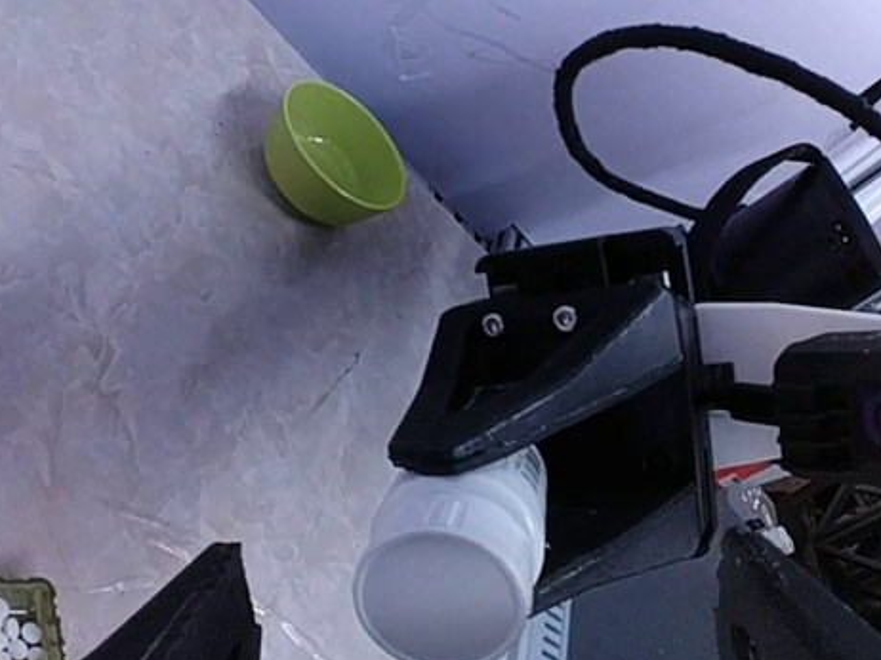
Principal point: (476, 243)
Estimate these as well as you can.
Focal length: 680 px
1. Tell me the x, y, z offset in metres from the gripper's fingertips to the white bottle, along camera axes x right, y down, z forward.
(-0.005, -0.001, 0.002)
